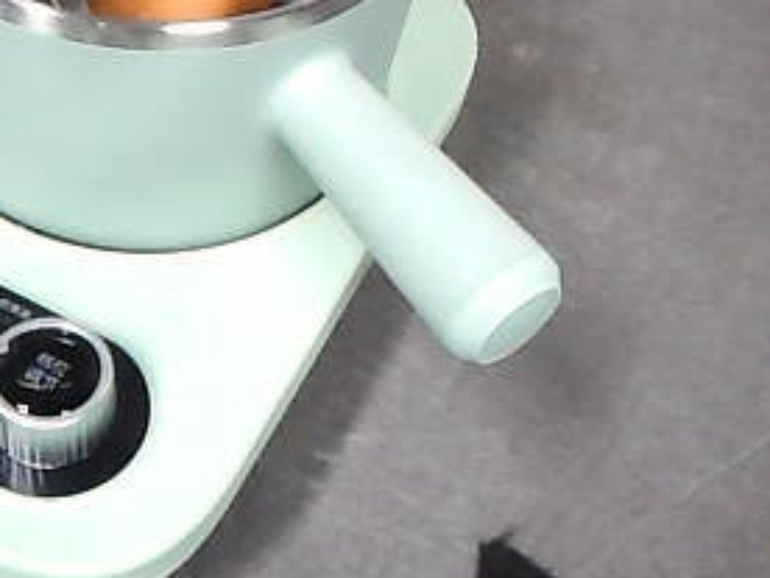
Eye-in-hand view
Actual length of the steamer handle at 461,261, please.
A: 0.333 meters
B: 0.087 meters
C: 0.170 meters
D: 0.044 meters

B

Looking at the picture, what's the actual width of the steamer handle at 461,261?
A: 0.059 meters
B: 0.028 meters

B

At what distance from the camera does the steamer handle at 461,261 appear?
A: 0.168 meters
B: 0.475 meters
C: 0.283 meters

C

